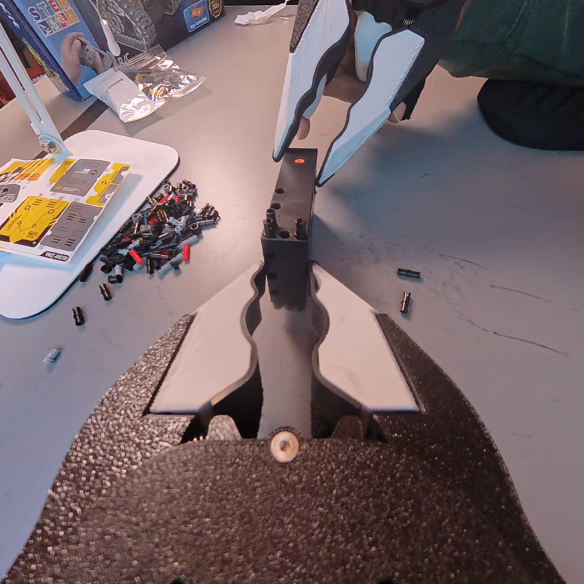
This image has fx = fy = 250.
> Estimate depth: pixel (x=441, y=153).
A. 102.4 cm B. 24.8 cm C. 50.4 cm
B
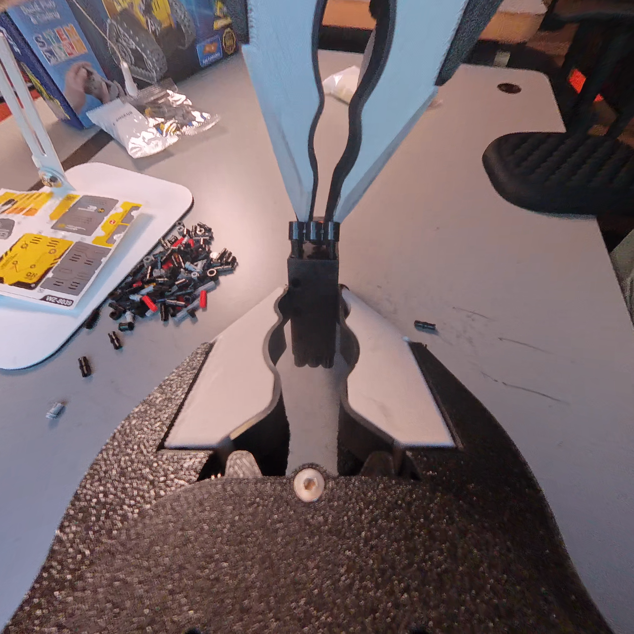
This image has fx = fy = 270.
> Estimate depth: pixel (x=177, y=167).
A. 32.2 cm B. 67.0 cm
A
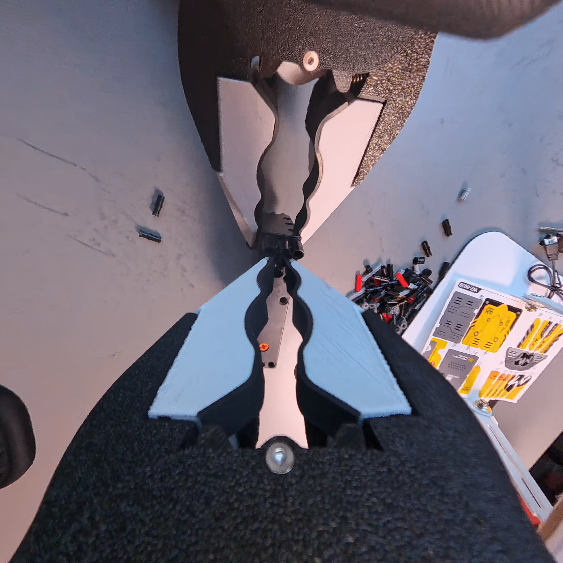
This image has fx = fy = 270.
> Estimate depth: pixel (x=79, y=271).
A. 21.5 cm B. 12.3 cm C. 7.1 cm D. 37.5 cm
A
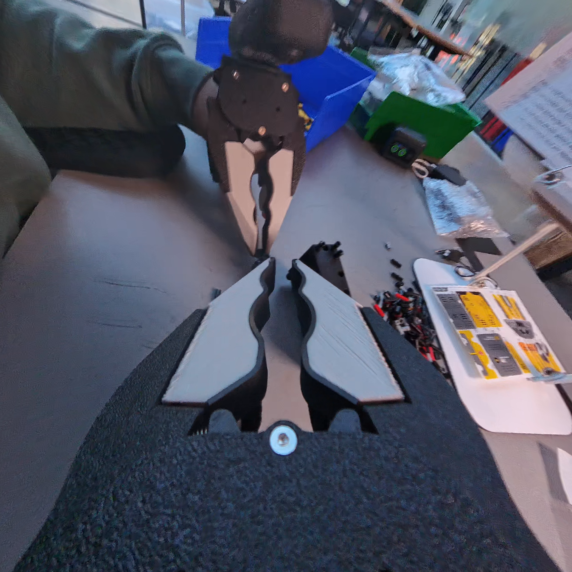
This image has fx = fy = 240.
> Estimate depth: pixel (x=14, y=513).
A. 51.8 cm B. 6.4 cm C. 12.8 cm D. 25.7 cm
C
